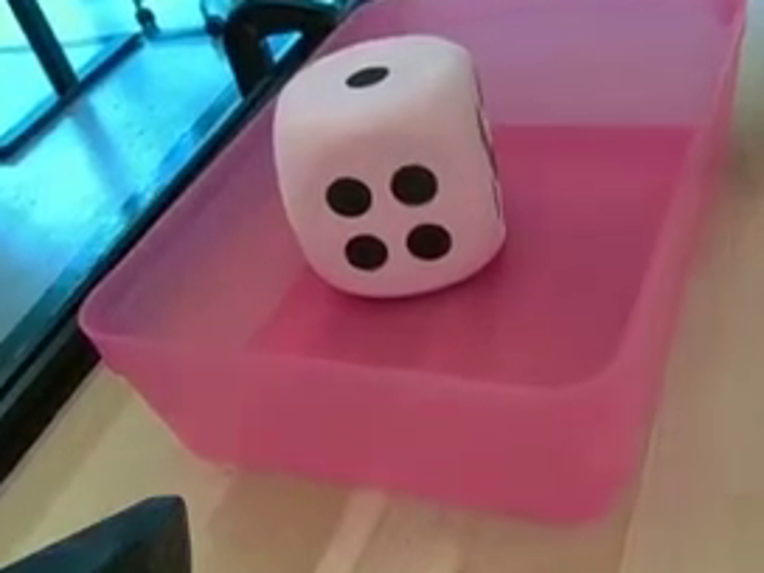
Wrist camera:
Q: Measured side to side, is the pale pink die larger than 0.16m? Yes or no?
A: no
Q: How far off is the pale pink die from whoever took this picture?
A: approximately 0.327m
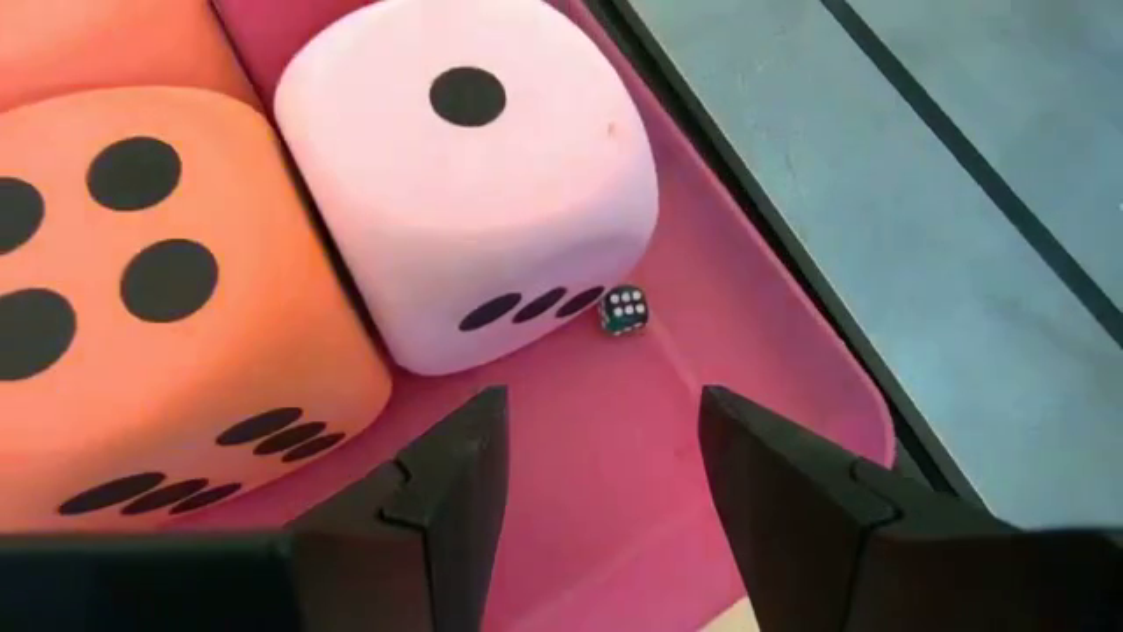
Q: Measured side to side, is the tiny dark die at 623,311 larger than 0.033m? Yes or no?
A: no
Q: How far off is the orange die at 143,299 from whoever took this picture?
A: approximately 0.111m
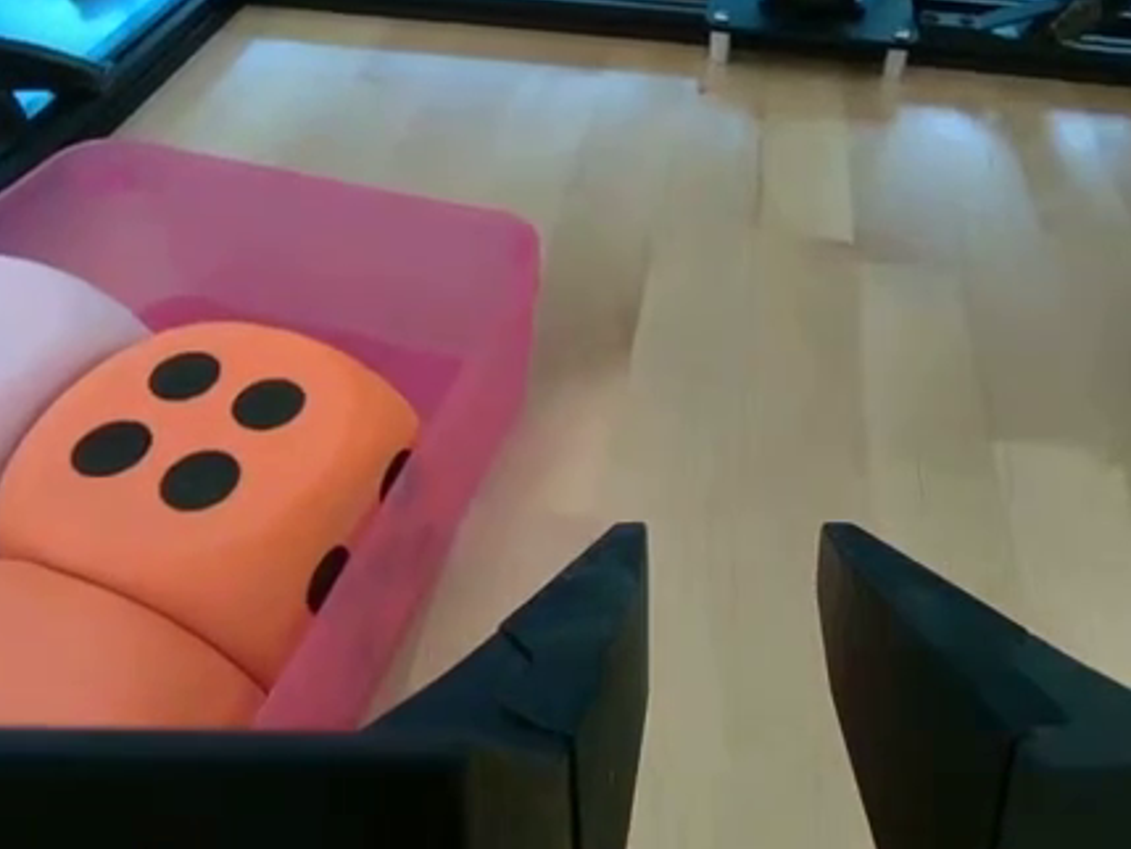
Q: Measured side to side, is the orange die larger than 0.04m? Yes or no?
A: yes
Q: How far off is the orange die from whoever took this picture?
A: approximately 0.204m
